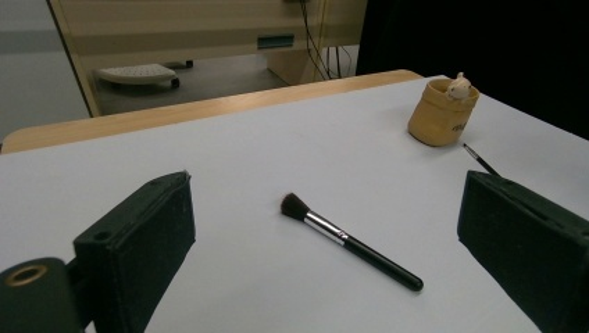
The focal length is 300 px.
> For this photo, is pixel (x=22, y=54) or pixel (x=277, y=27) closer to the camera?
Pixel (x=22, y=54).
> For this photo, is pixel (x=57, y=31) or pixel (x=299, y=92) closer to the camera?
Pixel (x=299, y=92).
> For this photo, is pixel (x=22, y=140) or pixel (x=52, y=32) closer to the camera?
Pixel (x=22, y=140).
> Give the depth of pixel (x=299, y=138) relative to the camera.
43.0 cm.
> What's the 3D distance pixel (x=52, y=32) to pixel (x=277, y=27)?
94.0 cm.
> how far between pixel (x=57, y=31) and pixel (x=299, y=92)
106.5 cm.
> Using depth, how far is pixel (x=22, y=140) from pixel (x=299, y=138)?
36.8 cm.
